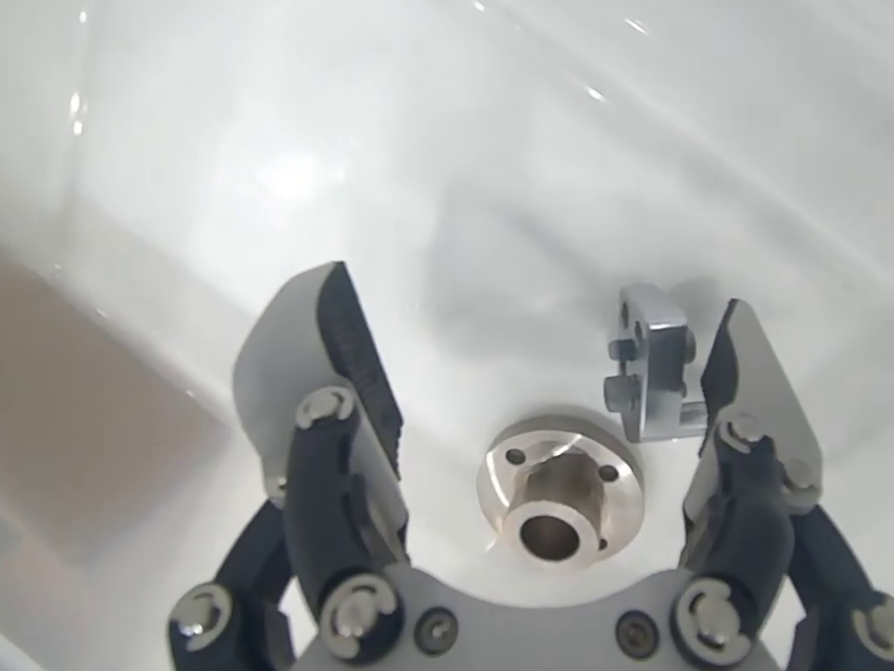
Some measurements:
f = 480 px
the brass-coloured flanged bushing est. width ... 2.2in
measured distance the brass-coloured flanged bushing @ (561, 495) to the silver bracket @ (646, 373) ... 2.1in
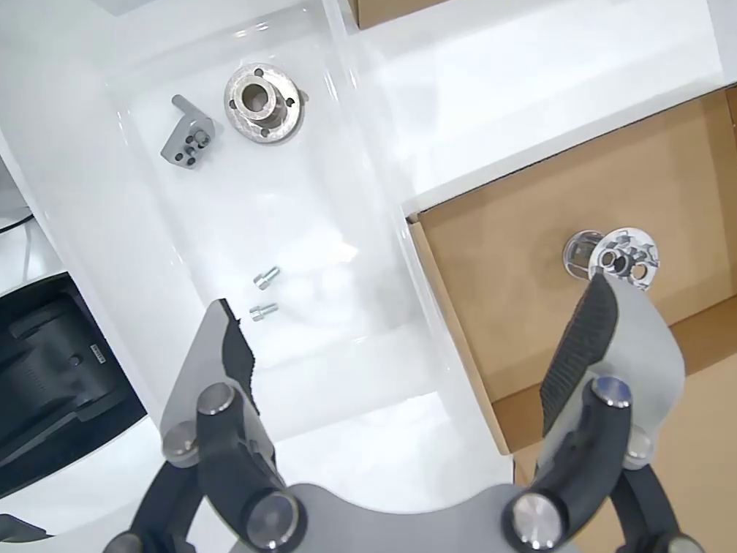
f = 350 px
the dull grey hub est. width ... 2.4in
measured distance the tray @ (53, 98) to the dull grey hub @ (264, 113) ... 6.9in
